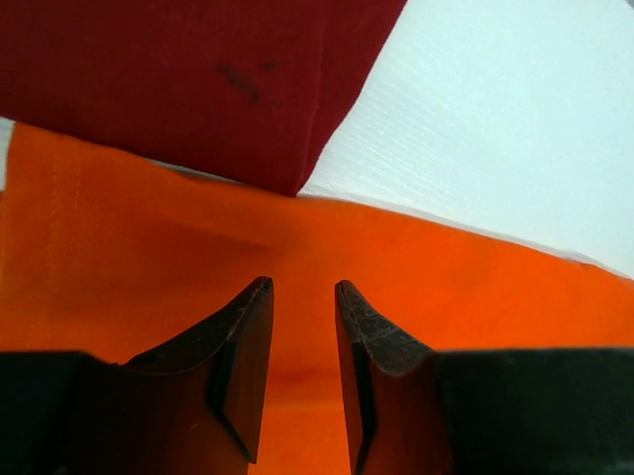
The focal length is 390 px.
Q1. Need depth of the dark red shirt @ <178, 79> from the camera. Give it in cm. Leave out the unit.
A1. 13

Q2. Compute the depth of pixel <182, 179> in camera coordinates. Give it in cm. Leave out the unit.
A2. 15

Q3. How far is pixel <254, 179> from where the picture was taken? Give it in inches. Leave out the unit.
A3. 6

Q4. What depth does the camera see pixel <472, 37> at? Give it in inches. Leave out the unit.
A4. 8

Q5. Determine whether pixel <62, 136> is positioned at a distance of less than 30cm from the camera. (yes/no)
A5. yes

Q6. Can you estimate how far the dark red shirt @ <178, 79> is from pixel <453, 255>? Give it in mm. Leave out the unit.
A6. 160

